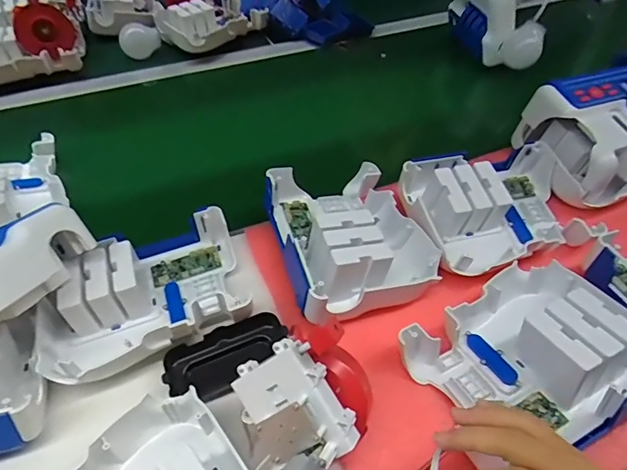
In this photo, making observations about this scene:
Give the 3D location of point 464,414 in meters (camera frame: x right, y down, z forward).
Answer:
(0.096, 0.114, 0.289)

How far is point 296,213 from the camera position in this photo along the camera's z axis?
20.20 inches

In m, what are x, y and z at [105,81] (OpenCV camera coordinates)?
(-0.383, -0.283, 0.815)

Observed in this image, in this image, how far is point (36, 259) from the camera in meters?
0.351

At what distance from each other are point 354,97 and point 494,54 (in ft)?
1.099

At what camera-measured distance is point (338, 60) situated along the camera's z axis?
0.949m

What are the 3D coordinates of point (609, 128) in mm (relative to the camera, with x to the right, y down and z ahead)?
(327, -118, 497)

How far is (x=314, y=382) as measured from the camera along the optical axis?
12.23 inches

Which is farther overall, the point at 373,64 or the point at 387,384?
the point at 373,64

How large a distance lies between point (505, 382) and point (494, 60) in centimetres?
58.5

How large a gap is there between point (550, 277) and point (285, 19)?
2.285ft

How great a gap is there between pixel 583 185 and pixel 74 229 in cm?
52.3

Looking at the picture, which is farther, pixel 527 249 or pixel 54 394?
pixel 527 249

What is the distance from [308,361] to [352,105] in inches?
31.76

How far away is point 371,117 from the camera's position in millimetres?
1010

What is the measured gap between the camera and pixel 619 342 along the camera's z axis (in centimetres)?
34.5

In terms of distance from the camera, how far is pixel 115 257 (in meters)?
0.418

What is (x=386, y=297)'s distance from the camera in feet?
1.353

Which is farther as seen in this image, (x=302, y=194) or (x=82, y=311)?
(x=302, y=194)

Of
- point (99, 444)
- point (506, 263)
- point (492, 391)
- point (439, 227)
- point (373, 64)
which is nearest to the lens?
point (99, 444)

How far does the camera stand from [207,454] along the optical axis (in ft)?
1.157

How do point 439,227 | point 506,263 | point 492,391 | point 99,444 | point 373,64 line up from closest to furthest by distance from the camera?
point 99,444
point 492,391
point 506,263
point 439,227
point 373,64

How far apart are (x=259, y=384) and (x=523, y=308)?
254mm
